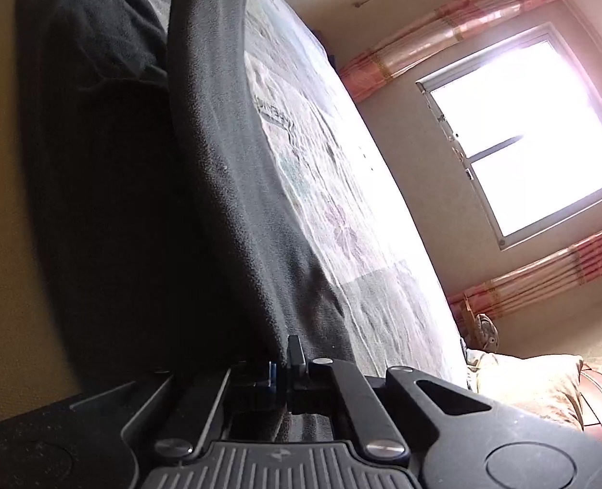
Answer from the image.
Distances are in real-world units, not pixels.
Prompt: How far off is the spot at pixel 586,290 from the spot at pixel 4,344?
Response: I'd say 290 cm.

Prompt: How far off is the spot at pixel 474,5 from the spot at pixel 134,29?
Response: I'd say 292 cm.

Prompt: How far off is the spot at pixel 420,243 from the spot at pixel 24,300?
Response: I'd say 130 cm.

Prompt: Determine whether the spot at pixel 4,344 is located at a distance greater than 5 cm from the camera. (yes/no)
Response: Yes

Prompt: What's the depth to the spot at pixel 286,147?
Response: Somewhere near 42 cm.

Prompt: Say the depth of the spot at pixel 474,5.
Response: The spot at pixel 474,5 sits about 208 cm away.

